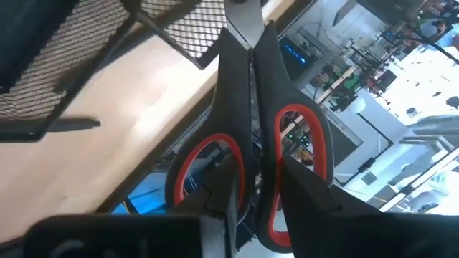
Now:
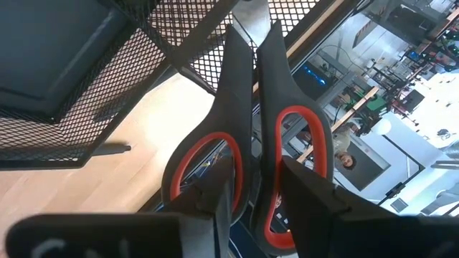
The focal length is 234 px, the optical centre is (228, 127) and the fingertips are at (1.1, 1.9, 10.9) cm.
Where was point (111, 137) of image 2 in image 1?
[74, 110]
